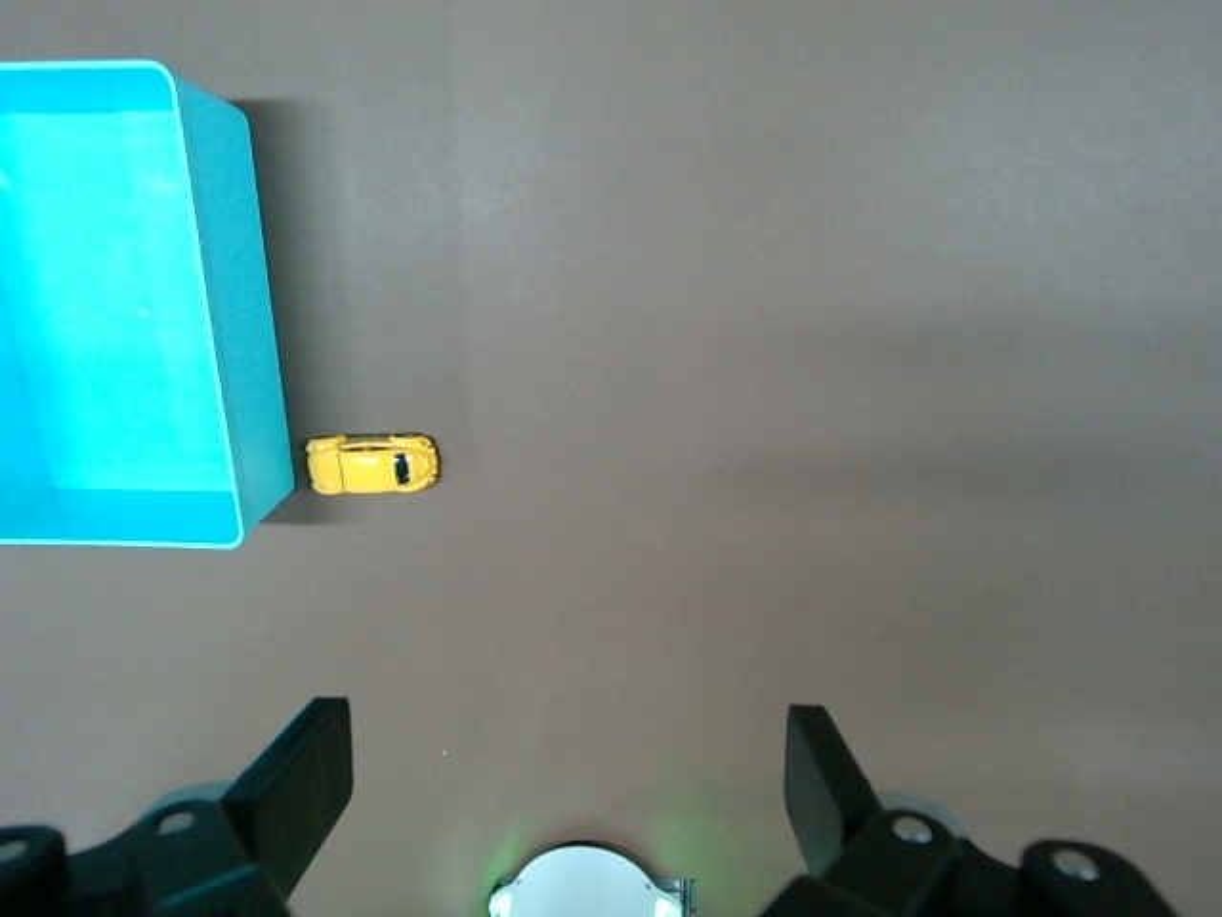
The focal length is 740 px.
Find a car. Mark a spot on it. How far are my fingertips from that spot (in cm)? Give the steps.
Where the fingertips would meet: at (570, 746), depth ≈ 16.4 cm
Car: at (375, 463), depth ≈ 58.8 cm
Forward = object depth − fingertip depth = 58.8 − 16.4 = 42.4 cm
Right of the fingertips ≈ -18.2 cm
Down from the fingertips ≈ -6.5 cm
Distance = √(forward² + right² + down²) = √(42.4² + (-18.2)² + (-6.5)²) = 46.6 cm
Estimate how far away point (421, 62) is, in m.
0.53
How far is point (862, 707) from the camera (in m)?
0.66
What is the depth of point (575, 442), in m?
0.60
